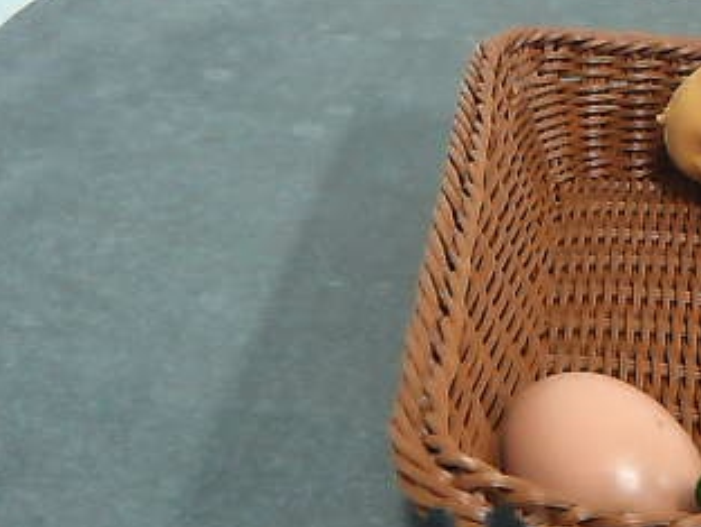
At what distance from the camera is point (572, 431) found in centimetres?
23.9

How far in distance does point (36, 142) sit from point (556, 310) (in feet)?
0.845

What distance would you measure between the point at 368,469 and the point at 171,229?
6.20 inches

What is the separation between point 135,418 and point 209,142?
0.191 metres

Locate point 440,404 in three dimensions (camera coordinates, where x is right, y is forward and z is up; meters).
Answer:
(0.020, 0.224, -0.031)

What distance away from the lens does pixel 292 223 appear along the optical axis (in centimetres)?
41.7

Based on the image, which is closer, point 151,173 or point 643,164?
point 643,164

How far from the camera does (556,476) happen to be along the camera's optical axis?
0.234 meters

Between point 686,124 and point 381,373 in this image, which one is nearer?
point 381,373

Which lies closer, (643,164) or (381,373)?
(381,373)

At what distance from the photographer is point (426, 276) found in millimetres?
270

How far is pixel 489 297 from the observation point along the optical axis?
28.9cm

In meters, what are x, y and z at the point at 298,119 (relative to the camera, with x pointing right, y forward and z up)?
(-0.025, 0.503, 0.070)

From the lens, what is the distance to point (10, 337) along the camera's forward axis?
35.3cm

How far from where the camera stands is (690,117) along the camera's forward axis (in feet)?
1.243

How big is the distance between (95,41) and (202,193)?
0.197 m

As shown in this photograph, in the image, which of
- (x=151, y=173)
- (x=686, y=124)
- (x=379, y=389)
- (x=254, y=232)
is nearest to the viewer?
(x=379, y=389)

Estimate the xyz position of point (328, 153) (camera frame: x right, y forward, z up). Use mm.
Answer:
(-10, 472, 50)

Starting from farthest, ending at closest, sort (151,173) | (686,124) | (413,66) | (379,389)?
(413,66) > (151,173) > (686,124) > (379,389)

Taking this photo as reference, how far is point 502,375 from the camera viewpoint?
0.940 ft

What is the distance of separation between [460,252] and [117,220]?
0.186 meters

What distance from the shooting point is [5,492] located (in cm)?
29.2

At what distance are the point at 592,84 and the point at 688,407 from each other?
0.174m
